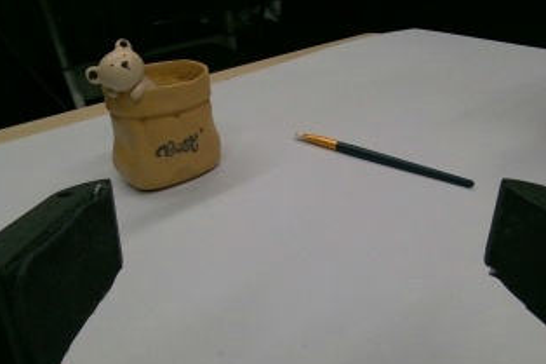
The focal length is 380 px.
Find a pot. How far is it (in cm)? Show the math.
Location: (162, 126)
Edges: (141, 57), (181, 181)
Size in pixels = √((181 - 141)² + (181 - 57)²) = 130 px
True size ≈ 9.2 cm
Distance = focal length × true size / size in pixels = 380 × 9.2 / 130 = 26.9 cm
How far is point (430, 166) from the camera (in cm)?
29.9
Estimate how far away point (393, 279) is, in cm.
20.7
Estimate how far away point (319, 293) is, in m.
0.202
